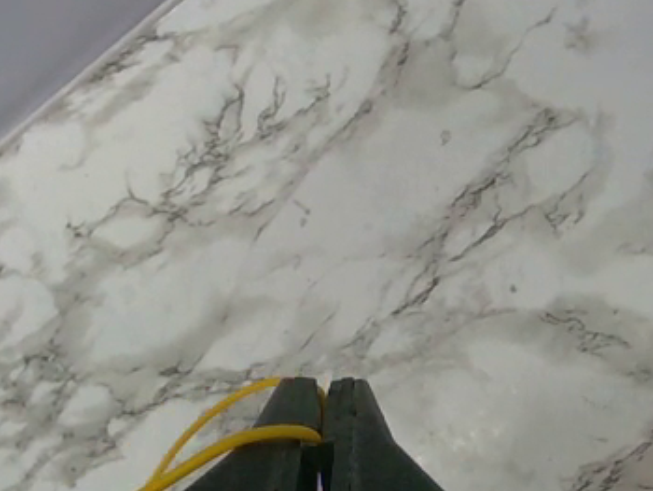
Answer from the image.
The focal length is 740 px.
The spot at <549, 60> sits 357 mm from the camera.
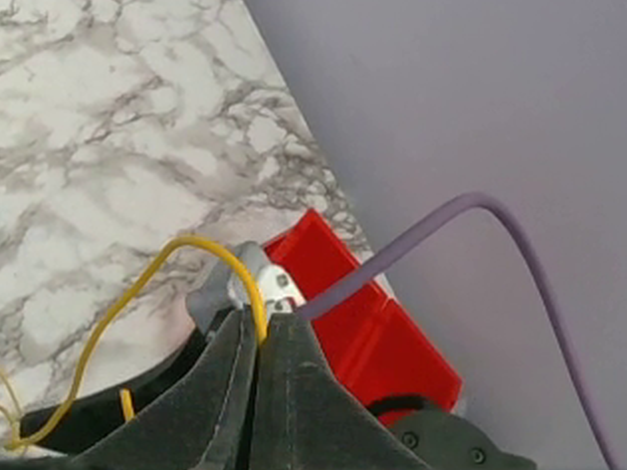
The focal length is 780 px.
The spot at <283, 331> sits 131 mm from the camera.
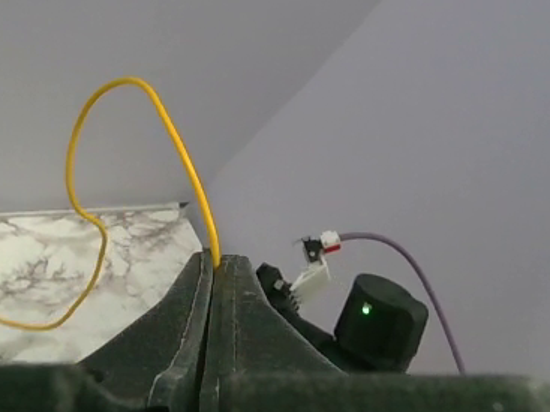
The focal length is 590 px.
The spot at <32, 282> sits 775 mm from the camera.
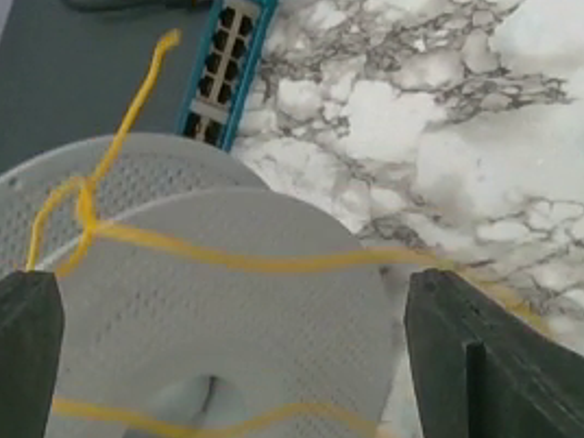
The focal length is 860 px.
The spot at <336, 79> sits 457 mm from the camera.
